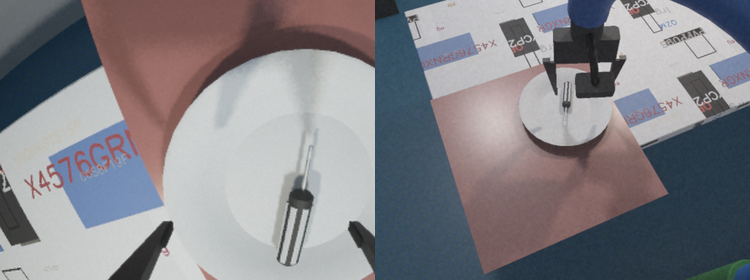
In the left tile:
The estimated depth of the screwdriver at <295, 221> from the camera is 198 mm.
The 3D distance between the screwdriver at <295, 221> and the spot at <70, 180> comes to 208 mm.
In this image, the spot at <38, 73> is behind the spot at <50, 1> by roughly 323 mm.
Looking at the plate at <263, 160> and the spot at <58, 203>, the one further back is the spot at <58, 203>.
